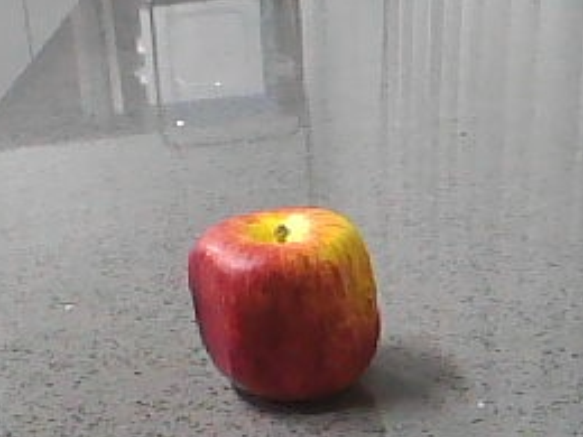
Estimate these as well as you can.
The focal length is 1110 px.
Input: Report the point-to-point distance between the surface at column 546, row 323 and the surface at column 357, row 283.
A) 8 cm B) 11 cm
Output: B)
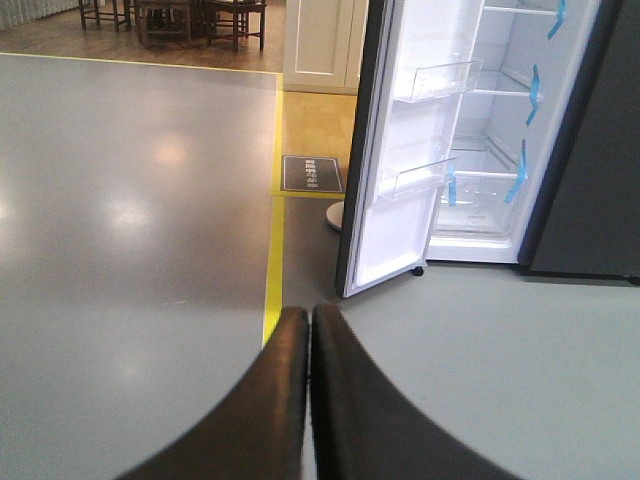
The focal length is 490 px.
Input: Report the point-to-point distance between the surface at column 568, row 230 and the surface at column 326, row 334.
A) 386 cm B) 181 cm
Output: B)
